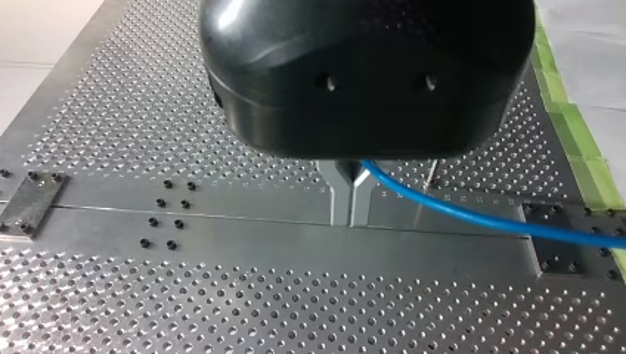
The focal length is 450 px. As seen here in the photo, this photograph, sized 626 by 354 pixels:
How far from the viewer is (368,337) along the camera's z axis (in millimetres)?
450

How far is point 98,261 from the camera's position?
0.498 meters

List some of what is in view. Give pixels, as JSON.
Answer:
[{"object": "cable", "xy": [459, 214]}]

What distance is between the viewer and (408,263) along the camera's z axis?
507 millimetres

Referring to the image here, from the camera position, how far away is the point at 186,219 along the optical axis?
0.540 m

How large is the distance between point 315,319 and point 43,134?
0.464m

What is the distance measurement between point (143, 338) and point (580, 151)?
60.6cm

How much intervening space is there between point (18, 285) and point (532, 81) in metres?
0.770

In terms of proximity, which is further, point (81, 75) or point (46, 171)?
point (81, 75)

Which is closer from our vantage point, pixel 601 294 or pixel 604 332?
pixel 604 332

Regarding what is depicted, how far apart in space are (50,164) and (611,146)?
0.771 metres

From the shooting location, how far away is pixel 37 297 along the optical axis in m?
0.469

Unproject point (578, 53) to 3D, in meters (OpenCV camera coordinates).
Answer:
(0.465, -0.245, 0.804)

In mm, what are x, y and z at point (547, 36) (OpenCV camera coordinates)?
(424, -287, 834)

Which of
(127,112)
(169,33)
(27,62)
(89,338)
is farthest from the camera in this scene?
(27,62)

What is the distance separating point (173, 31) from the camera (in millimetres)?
812

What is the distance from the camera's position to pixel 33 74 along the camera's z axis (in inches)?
69.77

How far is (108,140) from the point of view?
2.051 feet
